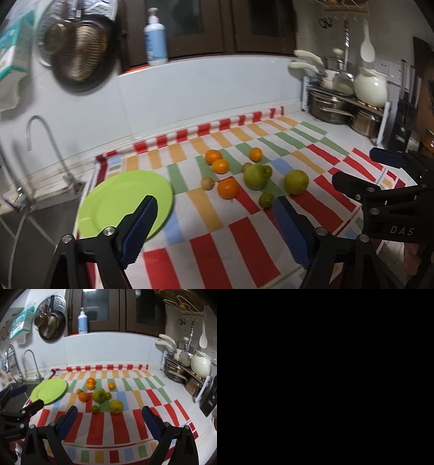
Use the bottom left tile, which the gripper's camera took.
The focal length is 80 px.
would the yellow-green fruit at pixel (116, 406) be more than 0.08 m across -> no
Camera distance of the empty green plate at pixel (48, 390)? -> around 0.35 m
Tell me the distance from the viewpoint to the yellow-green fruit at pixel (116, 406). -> around 0.25 m
